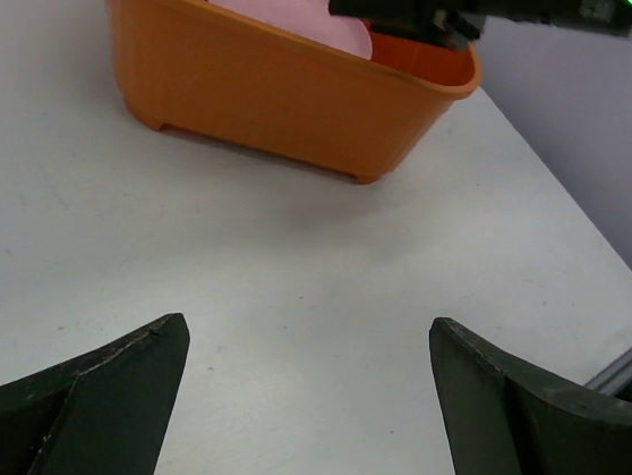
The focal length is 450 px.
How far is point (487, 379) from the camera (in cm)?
9.6
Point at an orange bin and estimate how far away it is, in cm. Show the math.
Location: (274, 96)
Endpoints: (110, 31), (438, 116)
Size in the image = √((438 − 110)² + (116 − 31)²) = 339 px
Physical size ≈ 32.7 cm
Distance = focal length × physical size / size in the image = 450 × 32.7 / 339 = 43.4 cm
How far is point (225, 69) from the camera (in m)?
0.41
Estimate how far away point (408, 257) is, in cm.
52.8
